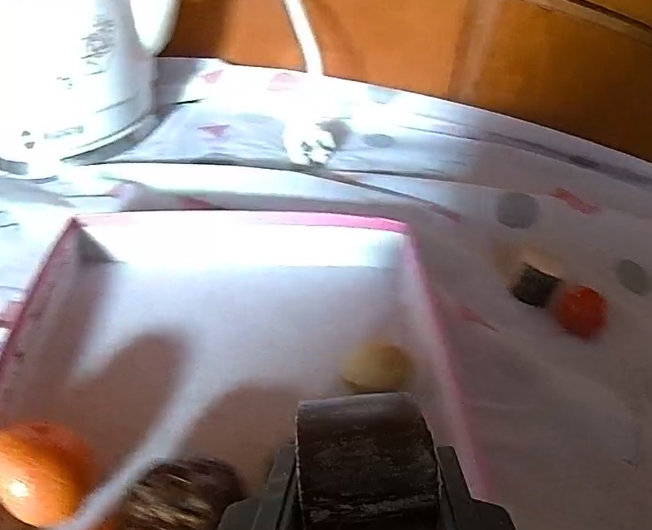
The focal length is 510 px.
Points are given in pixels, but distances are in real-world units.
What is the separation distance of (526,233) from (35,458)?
12.88 inches

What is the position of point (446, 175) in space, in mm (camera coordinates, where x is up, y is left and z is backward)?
(72, -95, -392)

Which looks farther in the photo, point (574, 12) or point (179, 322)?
point (574, 12)

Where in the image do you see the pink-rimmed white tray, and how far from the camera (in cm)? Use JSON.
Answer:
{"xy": [236, 224], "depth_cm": 26.8}

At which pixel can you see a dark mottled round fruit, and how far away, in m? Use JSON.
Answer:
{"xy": [178, 498], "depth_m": 0.147}

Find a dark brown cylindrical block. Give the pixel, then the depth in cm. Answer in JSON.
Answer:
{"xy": [369, 469], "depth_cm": 9.4}

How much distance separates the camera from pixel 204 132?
0.413 metres

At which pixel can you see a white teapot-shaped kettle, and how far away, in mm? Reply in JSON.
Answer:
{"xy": [70, 54], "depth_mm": 311}

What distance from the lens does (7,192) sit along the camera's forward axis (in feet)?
1.039

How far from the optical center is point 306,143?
378 millimetres

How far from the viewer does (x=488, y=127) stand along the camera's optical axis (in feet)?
1.509

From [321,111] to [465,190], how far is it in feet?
0.553

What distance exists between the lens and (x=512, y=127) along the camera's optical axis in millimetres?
458

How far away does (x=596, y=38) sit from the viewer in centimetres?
40.8

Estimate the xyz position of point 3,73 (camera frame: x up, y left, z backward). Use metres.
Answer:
(0.151, 0.242, -0.308)

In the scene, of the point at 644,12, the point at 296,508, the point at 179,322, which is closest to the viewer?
the point at 296,508

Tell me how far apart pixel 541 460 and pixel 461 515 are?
145 mm

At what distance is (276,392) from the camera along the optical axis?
0.701ft

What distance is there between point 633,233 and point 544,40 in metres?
0.208

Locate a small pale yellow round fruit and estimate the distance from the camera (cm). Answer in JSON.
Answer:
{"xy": [374, 366], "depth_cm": 20.7}

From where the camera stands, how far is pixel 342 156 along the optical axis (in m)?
0.400

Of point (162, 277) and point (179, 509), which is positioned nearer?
point (179, 509)
